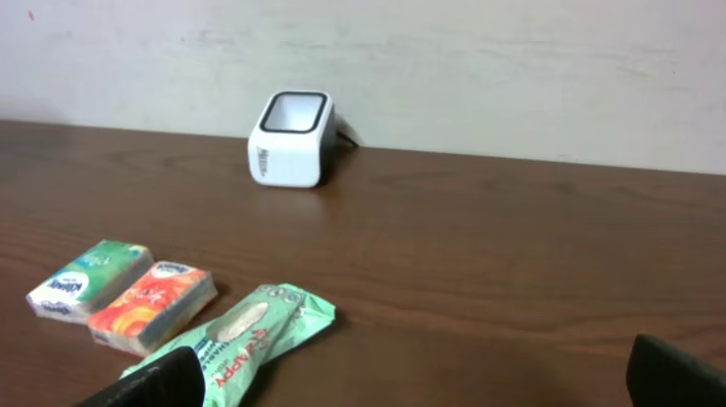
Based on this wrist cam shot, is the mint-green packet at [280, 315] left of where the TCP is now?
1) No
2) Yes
2) Yes
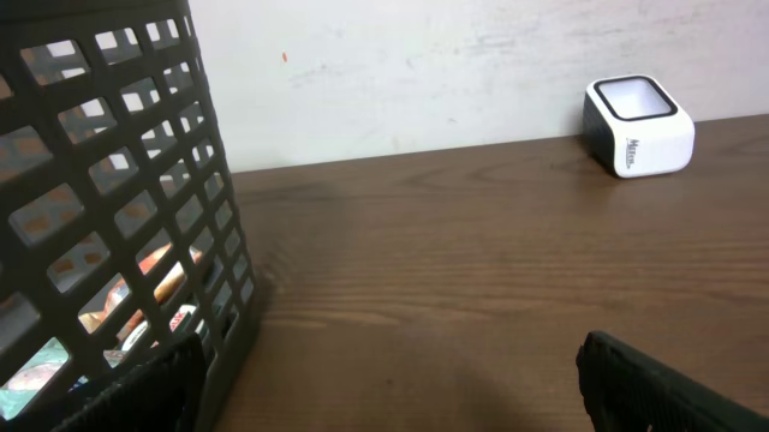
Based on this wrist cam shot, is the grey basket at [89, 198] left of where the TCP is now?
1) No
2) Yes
2) Yes
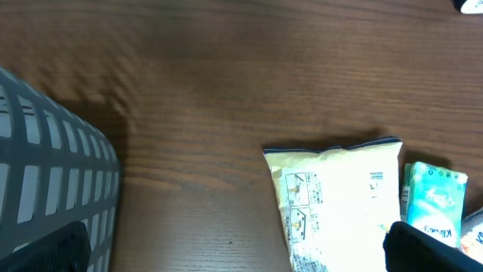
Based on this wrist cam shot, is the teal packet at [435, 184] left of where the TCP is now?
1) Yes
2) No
2) No
